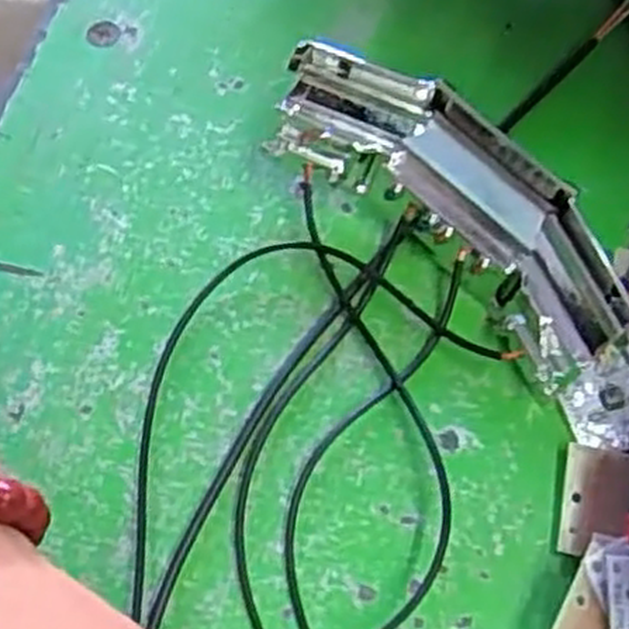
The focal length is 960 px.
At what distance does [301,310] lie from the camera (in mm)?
242

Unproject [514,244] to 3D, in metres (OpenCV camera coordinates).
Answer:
(0.047, -0.017, 0.232)

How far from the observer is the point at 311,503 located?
0.220 m

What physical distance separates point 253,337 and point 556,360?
7.2cm

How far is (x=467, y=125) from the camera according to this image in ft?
0.763

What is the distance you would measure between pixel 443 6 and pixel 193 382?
0.137 metres

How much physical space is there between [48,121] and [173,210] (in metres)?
0.046

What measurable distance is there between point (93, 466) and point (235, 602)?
0.047 metres

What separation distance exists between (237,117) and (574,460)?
12.8 centimetres

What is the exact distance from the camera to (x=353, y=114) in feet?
0.782

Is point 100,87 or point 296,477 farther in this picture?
point 100,87

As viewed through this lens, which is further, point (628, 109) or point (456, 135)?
point (628, 109)

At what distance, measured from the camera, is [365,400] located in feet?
0.757

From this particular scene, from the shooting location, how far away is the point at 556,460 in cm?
22.5

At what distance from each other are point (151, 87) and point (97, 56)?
0.065 feet

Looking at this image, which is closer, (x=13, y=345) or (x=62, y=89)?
(x=13, y=345)

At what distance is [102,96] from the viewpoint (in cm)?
27.0

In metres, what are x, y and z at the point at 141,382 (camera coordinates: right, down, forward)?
(-0.042, 0.017, 0.233)

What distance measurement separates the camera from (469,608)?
0.210 meters

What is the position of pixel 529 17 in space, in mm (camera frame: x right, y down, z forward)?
(61, -85, 283)

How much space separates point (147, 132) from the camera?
0.266 meters
